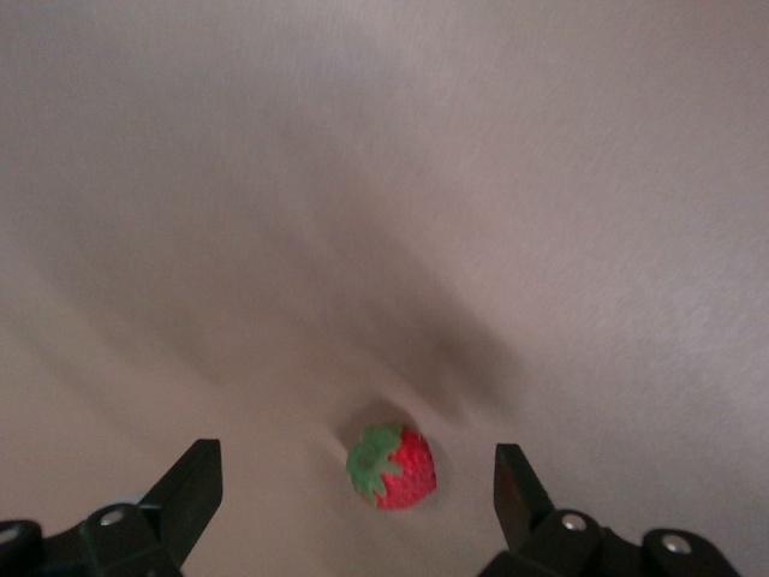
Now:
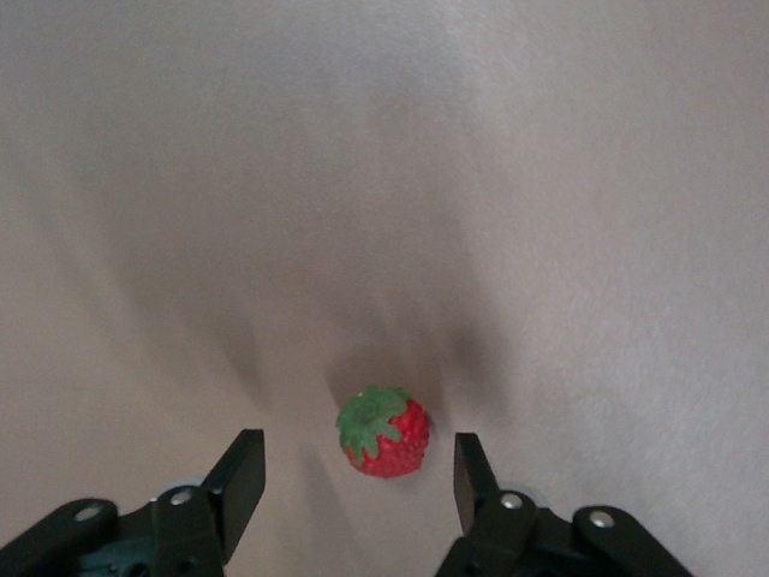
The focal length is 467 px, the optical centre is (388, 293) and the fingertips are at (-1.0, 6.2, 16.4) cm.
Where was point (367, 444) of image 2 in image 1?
[375, 485]
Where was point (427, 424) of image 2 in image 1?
[426, 449]
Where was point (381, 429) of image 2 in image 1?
[383, 468]
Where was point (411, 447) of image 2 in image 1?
[416, 475]
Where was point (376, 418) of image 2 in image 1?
[377, 459]
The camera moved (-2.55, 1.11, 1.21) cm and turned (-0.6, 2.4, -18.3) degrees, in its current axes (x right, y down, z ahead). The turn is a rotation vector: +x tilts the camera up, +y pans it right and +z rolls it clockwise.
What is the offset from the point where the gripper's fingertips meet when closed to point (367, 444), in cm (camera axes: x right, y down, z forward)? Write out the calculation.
In image 1: (375, 485)
Lens distortion: small
With the camera's turn undone = (375, 485) rotated by (0.6, -2.4, 18.3) degrees = (297, 463)
Shift in x = 297 - 367 = -70 px
Pixels from centre = 297 - 388 = -91 px
Depth = (focal length × move right - pixels from centre × move ahead) / shift = (467 × (-2.55) - (-91) × 1.21) / (-70) = (-1190.85 - (-110.11)) / (-70) = -1080.74 / (-70) = 15.4 cm
Right of the camera = (x - centre x) × depth / focal length = (367 - 388) × 15.4 / 467 = -0.7 cm
Down from the camera = (y - centre y) × depth / focal length = (444 - 293) × 15.4 / 467 = 5.0 cm
From the fingertips = (right, down, depth) - fingertips = (-0.7, 5.0, 15.4) - (-1.0, 6.2, 16.4) = (0.3, -1.2, -1.0) cm
Between the fingers? maybe
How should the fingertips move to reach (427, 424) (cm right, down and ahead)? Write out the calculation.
In image 1: (426, 449)
Lens distortion: small
With the camera's turn undone = (426, 449) rotated by (0.6, -2.4, 18.3) degrees = (357, 445)
Shift in x = 357 - 427 = -70 px
Pixels from centre = 357 - 388 = -31 px
Depth = (focal length × move right - pixels from centre × move ahead) / shift = (467 × (-2.55) - (-31) × 1.21) / (-70) = (-1190.85 - (-37.51)) / (-70) = -1153.34 / (-70) = 16.5 cm
Right of the camera = (x - centre x) × depth / focal length = (427 - 388) × 16.5 / 467 = 1.4 cm
Down from the camera = (y - centre y) × depth / focal length = (424 - 293) × 16.5 / 467 = 4.6 cm
From the fingertips = (right, down, depth) - fingertips = (1.4, 4.6, 16.5) - (-1.0, 6.2, 16.4) = (2.4, -1.6, 0.1) cm
Between the fingers? maybe
